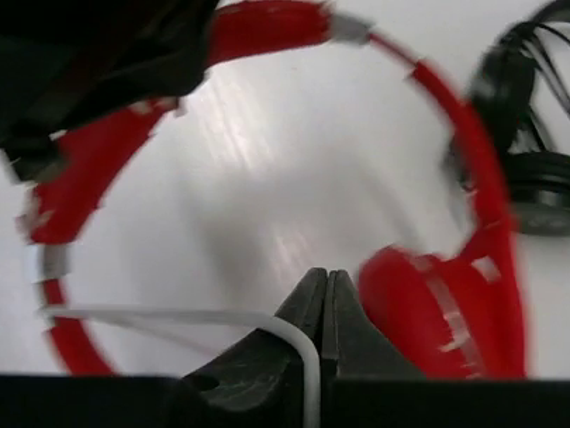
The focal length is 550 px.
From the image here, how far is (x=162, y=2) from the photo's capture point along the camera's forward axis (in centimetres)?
10.9

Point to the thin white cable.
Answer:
[168, 317]

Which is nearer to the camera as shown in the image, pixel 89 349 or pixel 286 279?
pixel 89 349

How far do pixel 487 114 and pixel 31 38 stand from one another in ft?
0.77

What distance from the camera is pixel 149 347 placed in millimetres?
324

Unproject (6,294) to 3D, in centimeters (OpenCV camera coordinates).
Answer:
(-15.5, 4.5, 32.8)

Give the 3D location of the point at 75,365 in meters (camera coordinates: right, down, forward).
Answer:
(-0.075, 0.055, 0.209)

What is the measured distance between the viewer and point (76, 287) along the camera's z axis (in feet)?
1.08

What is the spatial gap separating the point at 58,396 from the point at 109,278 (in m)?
0.31

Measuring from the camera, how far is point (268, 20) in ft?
0.63

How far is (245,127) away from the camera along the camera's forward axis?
0.34 metres

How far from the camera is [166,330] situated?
32.5 centimetres

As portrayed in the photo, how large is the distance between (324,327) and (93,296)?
0.26m

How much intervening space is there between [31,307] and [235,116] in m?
0.16

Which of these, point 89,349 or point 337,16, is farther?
point 89,349

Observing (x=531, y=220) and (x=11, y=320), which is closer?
(x=531, y=220)

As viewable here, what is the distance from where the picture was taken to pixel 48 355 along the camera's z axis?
1.060 ft

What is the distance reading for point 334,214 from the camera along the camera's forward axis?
33.6 cm
